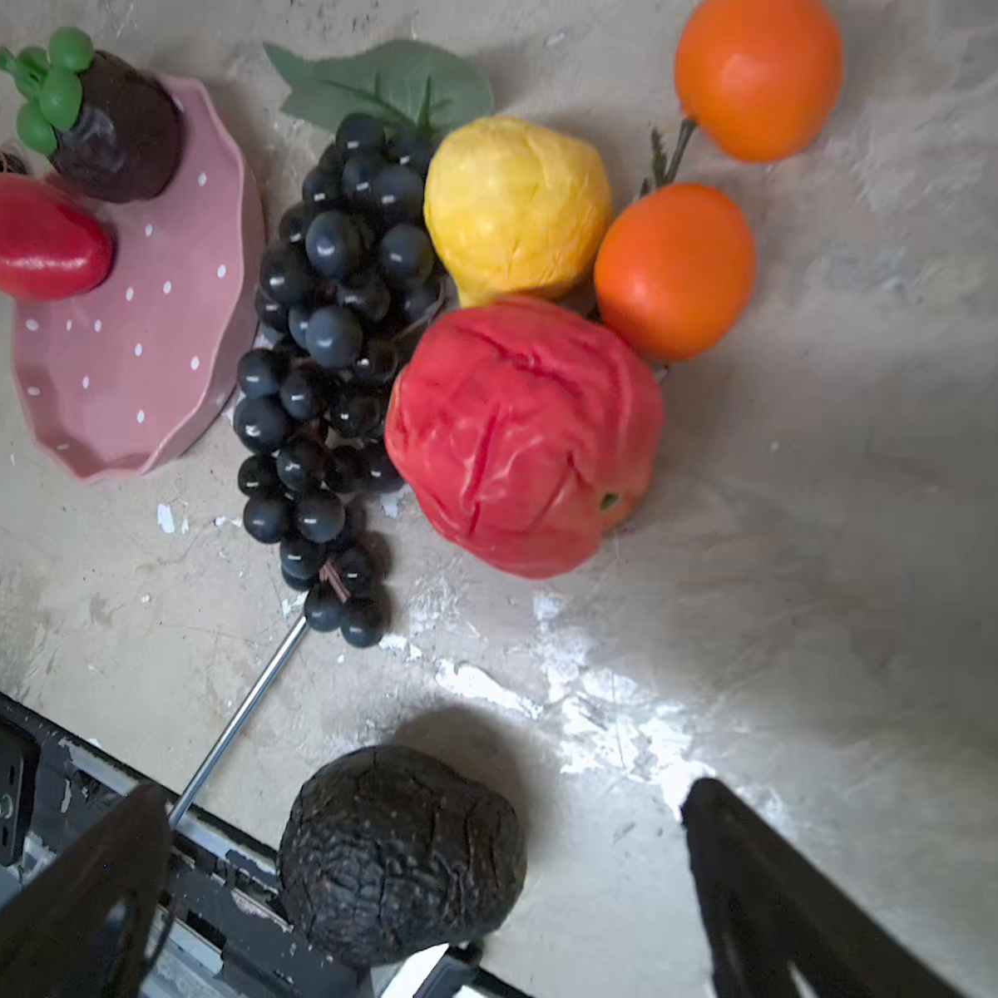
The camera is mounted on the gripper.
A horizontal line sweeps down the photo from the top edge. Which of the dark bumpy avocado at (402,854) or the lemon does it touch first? the lemon
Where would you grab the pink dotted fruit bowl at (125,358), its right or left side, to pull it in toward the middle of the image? right
